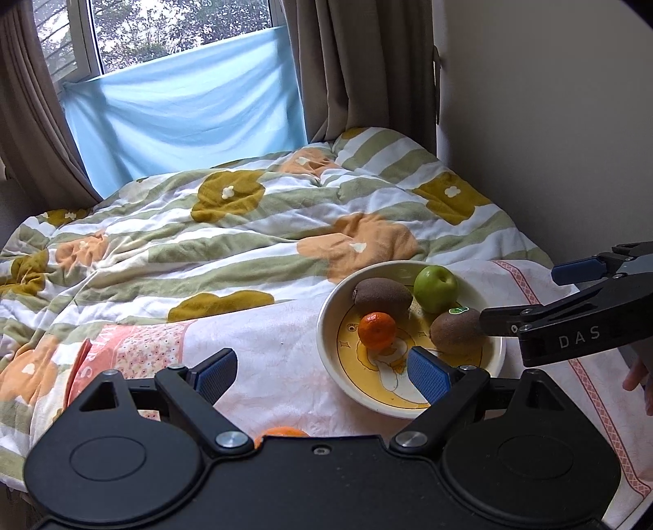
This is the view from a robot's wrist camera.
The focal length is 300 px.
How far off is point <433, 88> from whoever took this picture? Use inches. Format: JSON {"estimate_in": 42.9}
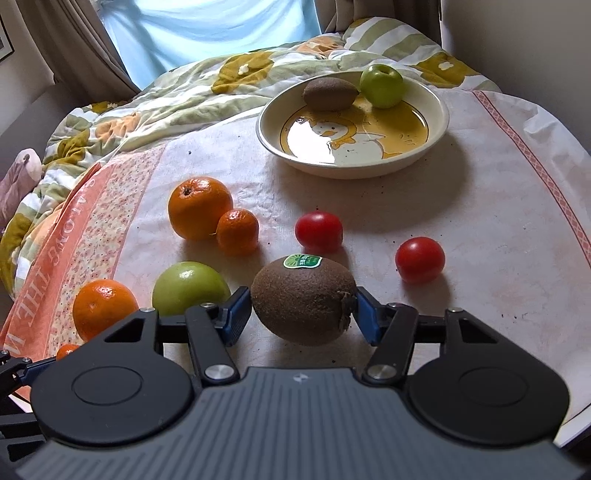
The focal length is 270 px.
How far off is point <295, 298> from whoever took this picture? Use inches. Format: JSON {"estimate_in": 4.7}
